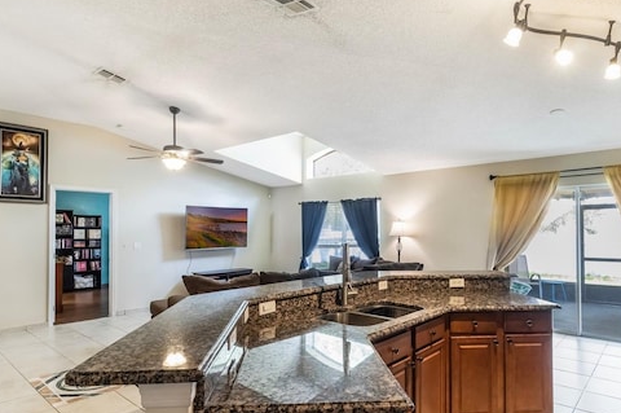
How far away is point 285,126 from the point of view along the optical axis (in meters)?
5.14

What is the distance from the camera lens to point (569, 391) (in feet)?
10.6

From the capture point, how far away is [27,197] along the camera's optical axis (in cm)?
556

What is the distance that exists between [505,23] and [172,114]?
4.07m

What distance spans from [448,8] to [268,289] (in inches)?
85.4

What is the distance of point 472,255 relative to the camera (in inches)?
229

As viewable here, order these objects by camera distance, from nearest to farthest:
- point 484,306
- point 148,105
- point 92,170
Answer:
point 484,306
point 148,105
point 92,170

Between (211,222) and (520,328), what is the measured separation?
240 inches

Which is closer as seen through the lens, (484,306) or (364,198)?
(484,306)

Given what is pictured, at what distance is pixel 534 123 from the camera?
420 cm

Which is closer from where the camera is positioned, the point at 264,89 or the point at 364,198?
the point at 264,89

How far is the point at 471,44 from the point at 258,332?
2.59m

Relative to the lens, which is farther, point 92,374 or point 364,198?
point 364,198

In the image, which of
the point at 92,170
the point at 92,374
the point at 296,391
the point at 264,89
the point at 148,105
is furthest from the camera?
the point at 92,170

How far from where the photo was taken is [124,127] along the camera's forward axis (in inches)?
240

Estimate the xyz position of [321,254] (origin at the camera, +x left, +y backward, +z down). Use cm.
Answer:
(-24, -804, 103)

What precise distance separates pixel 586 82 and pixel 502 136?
1395 mm

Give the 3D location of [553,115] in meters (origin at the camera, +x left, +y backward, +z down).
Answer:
(-2.55, -3.99, -0.95)

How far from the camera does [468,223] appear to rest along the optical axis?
5.90 meters

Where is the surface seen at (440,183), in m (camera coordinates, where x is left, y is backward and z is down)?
(-2.15, -6.24, -0.38)

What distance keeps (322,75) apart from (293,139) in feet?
14.9

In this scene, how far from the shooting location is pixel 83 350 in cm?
457

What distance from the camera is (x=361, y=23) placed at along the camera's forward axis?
9.24 feet
